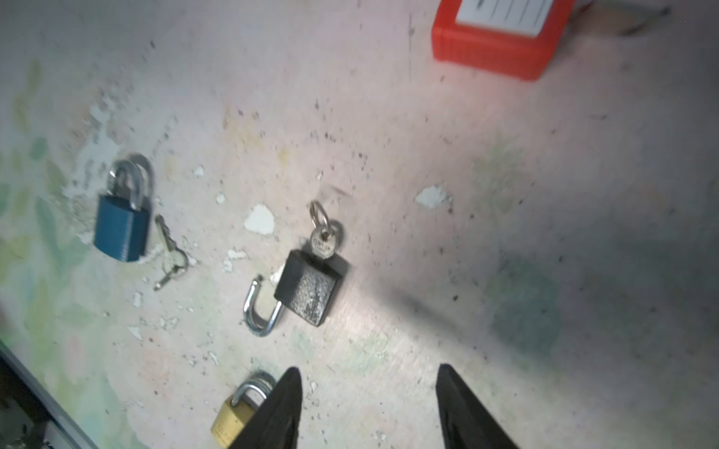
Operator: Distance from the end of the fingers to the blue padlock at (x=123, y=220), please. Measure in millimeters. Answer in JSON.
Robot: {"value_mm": 189}
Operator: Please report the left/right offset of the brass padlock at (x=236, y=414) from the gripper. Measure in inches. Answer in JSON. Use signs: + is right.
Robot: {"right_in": -3.2}
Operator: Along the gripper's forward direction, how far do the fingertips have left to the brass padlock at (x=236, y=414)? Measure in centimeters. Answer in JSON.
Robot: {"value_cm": 3.4}
